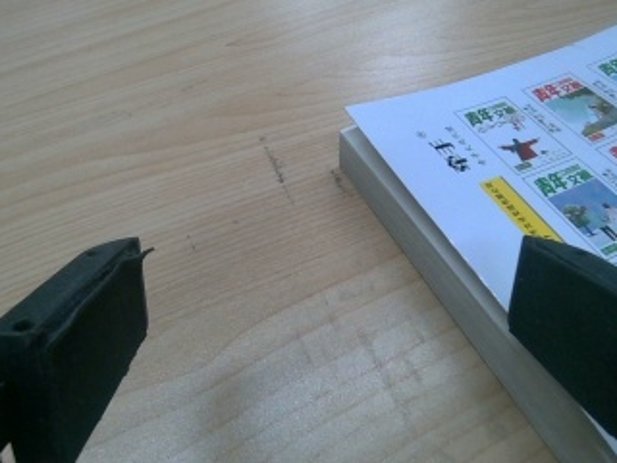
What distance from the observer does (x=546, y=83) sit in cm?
17.1

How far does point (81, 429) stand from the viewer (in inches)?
2.60

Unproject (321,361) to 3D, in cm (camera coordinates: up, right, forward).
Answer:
(-4.1, 0.4, 13.2)

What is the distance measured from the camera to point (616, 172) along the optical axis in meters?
0.145

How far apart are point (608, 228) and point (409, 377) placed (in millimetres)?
75

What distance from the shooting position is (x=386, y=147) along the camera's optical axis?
5.67 inches

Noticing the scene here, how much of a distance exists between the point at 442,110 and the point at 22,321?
0.148m

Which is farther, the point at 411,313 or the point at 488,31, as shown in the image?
the point at 488,31

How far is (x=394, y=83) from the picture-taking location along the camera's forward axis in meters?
0.206

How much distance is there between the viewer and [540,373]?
10.9 centimetres

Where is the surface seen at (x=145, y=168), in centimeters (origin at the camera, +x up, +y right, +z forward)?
(2.8, -7.3, 18.2)

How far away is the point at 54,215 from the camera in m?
0.170

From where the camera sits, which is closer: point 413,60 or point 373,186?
point 373,186

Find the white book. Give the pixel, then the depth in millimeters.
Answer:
(548,164), 146 millimeters

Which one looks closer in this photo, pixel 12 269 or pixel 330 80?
pixel 12 269

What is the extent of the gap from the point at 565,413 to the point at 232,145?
152 mm

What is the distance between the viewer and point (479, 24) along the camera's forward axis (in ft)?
0.753
